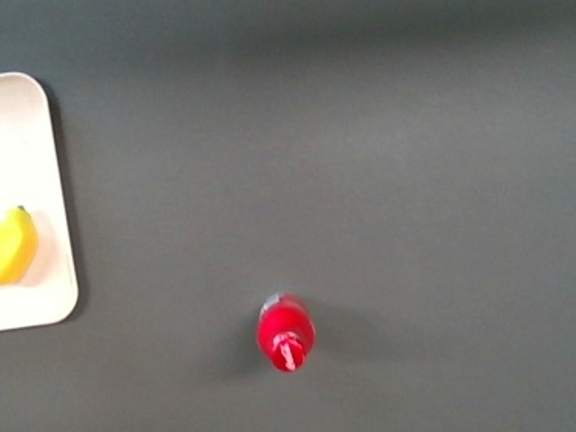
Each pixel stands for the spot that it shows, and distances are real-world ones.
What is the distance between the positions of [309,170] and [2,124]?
0.332 meters

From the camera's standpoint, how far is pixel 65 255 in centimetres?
63.1

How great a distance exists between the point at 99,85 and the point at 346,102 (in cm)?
26.3

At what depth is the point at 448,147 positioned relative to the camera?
0.654 metres

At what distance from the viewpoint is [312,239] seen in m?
0.645

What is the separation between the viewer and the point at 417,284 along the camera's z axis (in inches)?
25.55

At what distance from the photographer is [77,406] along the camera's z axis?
0.630 m

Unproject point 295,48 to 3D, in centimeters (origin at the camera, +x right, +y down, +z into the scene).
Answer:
(0.7, -17.6, 64.9)

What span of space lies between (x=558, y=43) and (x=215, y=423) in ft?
1.811

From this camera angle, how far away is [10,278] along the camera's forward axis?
59.9 cm

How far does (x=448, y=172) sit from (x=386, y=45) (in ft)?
0.491

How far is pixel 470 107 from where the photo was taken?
656 mm

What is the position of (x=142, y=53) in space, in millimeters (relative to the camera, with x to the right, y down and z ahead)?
(-154, -171, 642)

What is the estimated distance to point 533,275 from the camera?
655 millimetres

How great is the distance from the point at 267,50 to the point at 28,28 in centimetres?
25.5

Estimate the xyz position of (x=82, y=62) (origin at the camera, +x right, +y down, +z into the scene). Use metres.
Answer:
(-0.219, -0.162, 0.639)

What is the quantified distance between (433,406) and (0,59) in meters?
0.600

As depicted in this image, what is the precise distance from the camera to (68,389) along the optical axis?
629 mm
